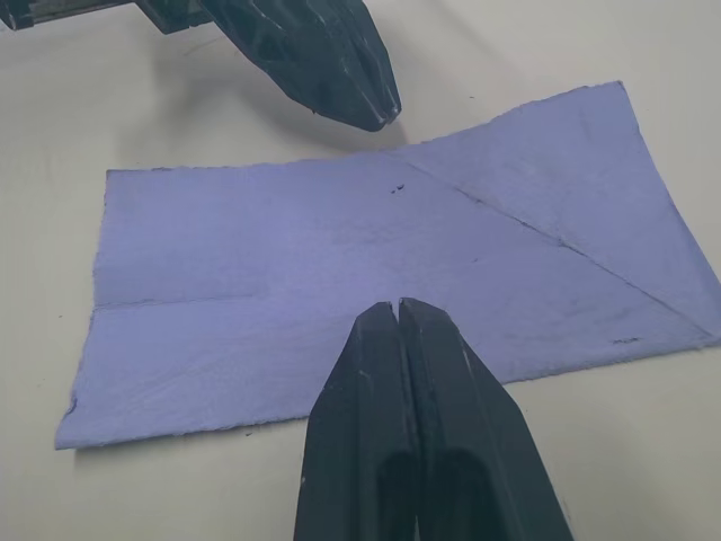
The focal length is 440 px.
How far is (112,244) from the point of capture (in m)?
0.118

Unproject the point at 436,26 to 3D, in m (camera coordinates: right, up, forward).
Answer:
(0.031, 0.097, 0.177)

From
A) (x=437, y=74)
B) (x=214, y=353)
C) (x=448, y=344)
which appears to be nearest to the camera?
(x=448, y=344)

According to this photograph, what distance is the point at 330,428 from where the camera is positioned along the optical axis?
0.205 feet

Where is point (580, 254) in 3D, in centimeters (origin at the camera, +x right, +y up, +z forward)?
(5.5, 0.3, 11.1)

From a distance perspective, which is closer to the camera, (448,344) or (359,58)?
(448,344)

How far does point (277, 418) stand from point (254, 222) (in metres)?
0.055

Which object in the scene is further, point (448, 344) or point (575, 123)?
point (575, 123)

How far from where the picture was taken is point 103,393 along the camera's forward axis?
0.312 ft

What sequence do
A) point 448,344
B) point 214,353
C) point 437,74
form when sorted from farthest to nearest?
point 437,74
point 214,353
point 448,344

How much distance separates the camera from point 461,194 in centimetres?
12.4

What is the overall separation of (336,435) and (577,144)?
11.3 cm

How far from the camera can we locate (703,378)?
92mm

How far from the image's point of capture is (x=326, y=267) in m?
0.115

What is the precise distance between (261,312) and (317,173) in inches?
1.83

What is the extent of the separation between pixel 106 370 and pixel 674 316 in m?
0.129

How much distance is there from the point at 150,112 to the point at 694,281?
17.2cm

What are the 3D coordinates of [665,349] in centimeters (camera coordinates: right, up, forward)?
(6.7, -1.8, 9.5)

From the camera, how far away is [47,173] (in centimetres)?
14.1

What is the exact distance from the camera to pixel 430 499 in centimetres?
6.0

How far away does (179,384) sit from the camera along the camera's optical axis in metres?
0.096
